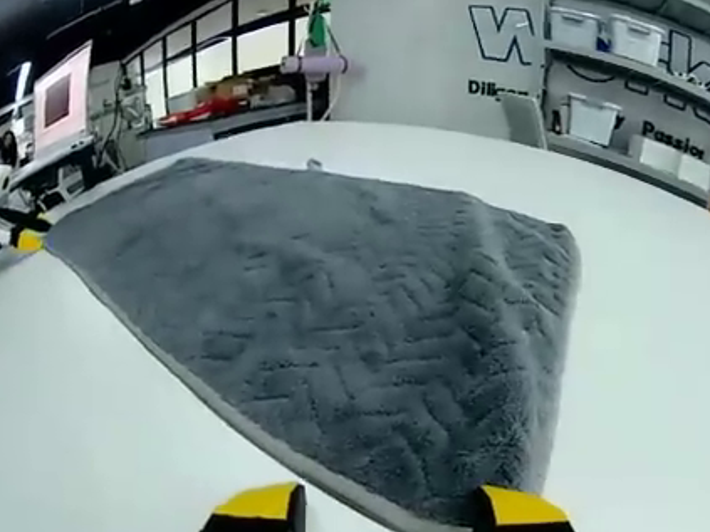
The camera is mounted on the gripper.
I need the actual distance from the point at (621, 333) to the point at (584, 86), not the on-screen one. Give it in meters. I'd say 2.491 m.
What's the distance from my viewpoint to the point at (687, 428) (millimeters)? I'd estimate 109 mm.
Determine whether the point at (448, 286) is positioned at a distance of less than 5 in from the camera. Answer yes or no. no
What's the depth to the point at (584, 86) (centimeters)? Roughly 181.5 cm from the viewpoint.
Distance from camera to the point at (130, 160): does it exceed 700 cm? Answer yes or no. no
